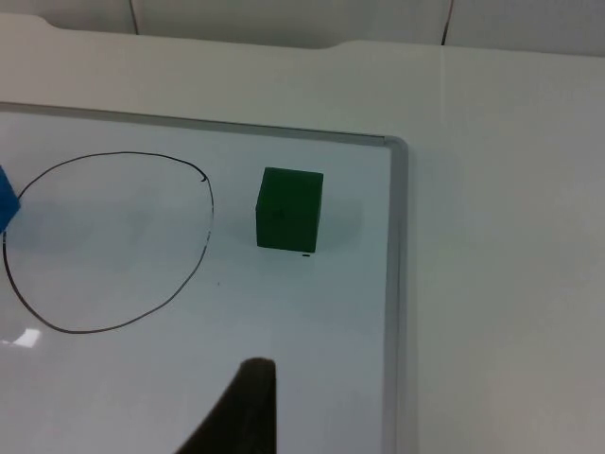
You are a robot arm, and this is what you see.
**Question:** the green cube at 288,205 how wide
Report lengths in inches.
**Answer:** About 2.0in.

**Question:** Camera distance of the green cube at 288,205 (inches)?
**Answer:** About 17.6in.

